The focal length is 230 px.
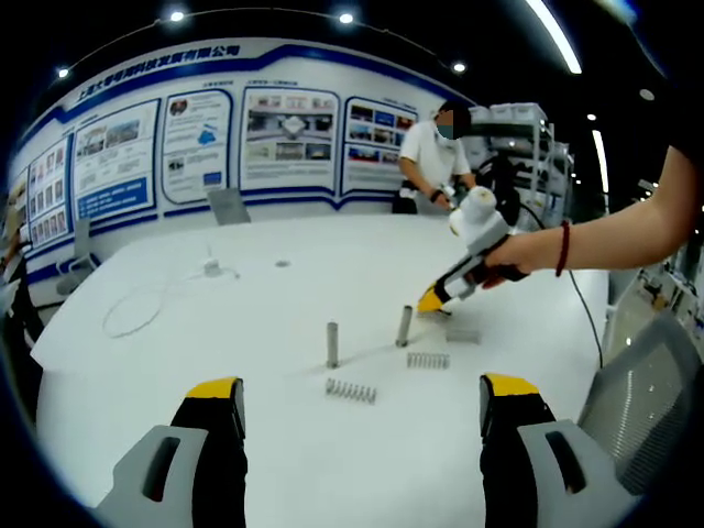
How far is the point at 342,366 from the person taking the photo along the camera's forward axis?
0.840ft

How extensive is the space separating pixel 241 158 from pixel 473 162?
2461 mm

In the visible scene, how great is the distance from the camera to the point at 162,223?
154.9 cm

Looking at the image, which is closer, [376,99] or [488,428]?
[488,428]

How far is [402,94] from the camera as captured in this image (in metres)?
2.16

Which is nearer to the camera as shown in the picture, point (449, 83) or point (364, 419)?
point (364, 419)

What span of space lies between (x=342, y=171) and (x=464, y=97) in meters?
2.44

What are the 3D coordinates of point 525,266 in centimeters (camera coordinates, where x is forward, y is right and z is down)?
(24.5, 21.4, -0.4)

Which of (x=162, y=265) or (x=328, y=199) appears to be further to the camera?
(x=328, y=199)

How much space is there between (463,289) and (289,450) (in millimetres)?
265

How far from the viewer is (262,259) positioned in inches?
22.21

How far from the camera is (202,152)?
4.985 ft

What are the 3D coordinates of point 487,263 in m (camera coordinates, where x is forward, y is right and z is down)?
(0.268, 0.167, -0.008)

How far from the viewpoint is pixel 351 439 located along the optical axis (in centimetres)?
16.8

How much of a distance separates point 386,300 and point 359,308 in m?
0.06

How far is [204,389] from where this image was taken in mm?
78

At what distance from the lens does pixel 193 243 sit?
0.67m
